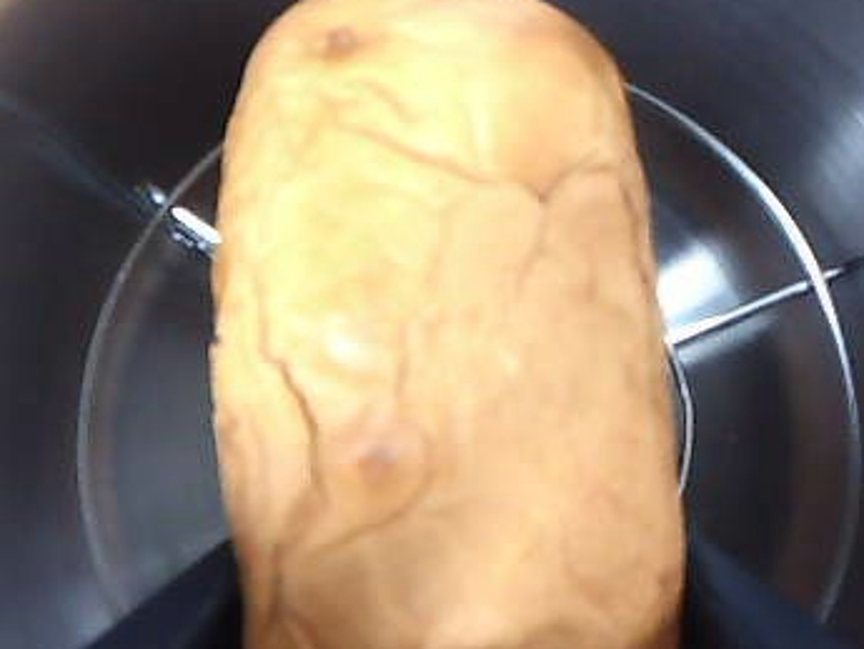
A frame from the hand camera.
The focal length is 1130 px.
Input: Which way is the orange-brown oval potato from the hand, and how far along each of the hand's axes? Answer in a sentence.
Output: My fingers reach the orange-brown oval potato once I move 0.2 cm left, 2.9 cm up and 2.3 cm back.
